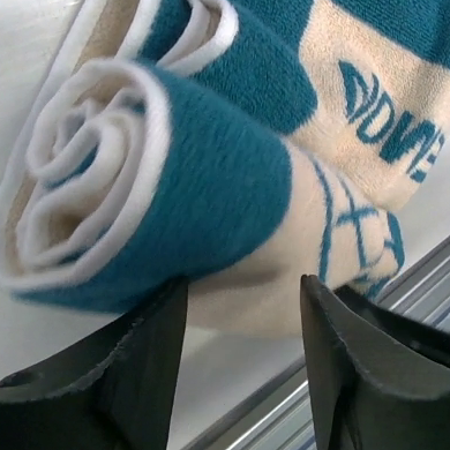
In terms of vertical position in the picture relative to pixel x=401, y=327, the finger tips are further up.
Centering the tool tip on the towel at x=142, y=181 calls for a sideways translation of 0.02 m to the left.
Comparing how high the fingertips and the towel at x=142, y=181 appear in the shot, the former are lower.
